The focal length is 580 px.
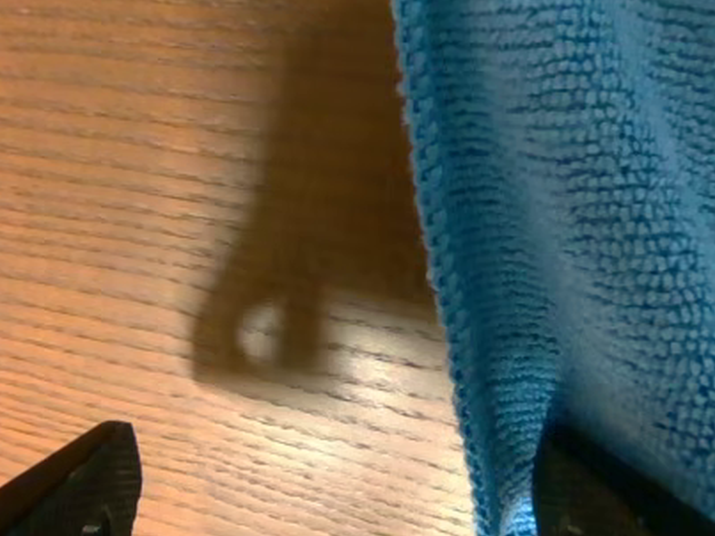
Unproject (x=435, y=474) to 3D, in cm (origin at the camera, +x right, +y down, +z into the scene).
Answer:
(1.4, 3.8, 10.7)

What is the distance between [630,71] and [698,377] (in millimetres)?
40

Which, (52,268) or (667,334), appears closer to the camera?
(667,334)

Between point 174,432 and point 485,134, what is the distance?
0.09 metres

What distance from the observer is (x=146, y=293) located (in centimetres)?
10.7

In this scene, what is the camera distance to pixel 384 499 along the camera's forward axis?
11.1 cm

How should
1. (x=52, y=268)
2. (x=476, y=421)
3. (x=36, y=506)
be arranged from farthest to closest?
(x=52, y=268)
(x=476, y=421)
(x=36, y=506)

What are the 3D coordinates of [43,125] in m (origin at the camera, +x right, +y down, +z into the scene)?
(-0.056, -0.026, 0.100)

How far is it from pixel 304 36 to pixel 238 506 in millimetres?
93

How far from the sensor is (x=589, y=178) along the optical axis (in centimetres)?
7.3

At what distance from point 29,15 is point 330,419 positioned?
88mm

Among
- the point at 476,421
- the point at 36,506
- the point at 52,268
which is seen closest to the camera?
the point at 36,506

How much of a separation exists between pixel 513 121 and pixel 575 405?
42mm

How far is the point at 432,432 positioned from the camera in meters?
0.10

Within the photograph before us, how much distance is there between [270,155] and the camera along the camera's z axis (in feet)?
0.30

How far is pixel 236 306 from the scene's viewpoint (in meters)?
0.10

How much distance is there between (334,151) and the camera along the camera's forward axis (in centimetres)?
9.0

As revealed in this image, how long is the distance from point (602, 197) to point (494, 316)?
0.02 metres

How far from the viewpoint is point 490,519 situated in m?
0.10

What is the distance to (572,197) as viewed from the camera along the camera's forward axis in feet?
0.24

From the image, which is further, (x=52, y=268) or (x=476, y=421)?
(x=52, y=268)

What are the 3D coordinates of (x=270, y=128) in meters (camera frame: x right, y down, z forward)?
(-0.014, -0.022, 0.091)
